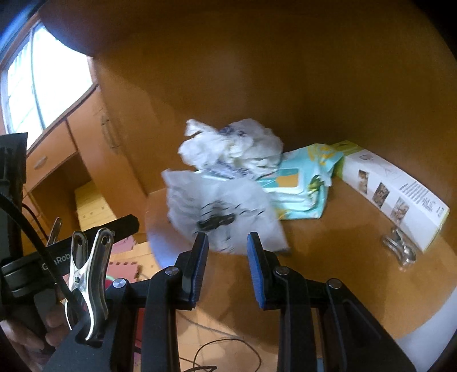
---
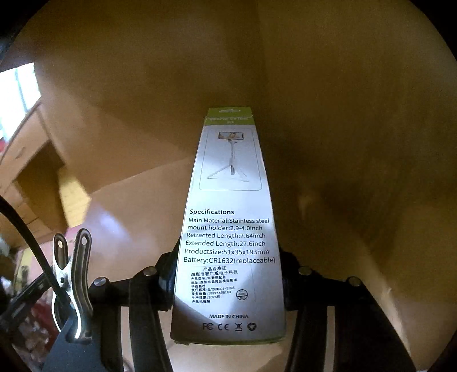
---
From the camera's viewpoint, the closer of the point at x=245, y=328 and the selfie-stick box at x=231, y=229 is the point at x=245, y=328.
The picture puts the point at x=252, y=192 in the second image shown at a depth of 11 centimeters.
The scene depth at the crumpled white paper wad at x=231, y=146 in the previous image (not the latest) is 23 centimeters.
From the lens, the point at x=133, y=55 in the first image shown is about 20 centimeters away.
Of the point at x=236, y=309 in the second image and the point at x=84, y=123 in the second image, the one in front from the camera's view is the point at x=236, y=309 in the second image.
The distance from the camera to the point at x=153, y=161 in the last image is 28 centimeters.
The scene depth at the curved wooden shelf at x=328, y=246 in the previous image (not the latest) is 15 centimeters.
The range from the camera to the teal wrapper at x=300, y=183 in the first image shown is 21 centimeters.
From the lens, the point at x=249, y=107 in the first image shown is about 29 centimeters away.
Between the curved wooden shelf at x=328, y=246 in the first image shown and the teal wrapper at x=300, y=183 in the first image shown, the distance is 9 centimeters.
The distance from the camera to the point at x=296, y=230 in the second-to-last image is 18 centimeters.
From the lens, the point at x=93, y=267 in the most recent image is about 16 centimeters away.
